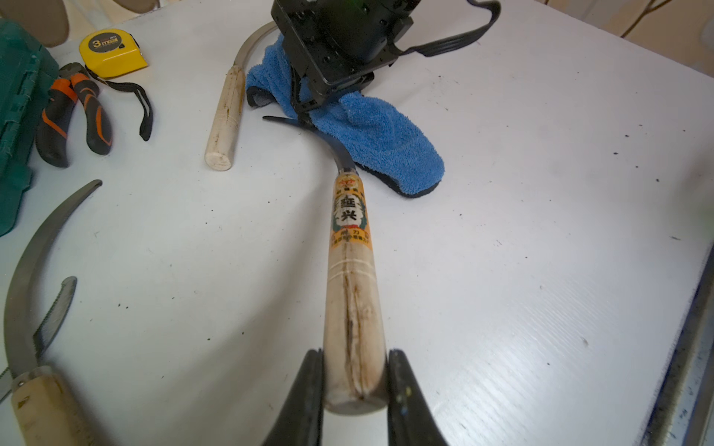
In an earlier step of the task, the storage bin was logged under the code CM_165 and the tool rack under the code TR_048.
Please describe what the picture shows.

The picture shows a gripper holding the wooden handle of a sickle over a white table, with a blue cloth beneath another black device, other curved blades, pliers and a yellow tape measure nearby.

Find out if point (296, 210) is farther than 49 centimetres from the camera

No.

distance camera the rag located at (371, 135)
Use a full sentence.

The camera's distance to the rag located at (371, 135) comes out to 23.0 centimetres.

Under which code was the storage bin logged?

CM_165

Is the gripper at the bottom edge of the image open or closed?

Closed around an object.

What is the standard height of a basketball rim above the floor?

A standard basketball rim is 10 feet, or about 3.05 metres, above the floor.

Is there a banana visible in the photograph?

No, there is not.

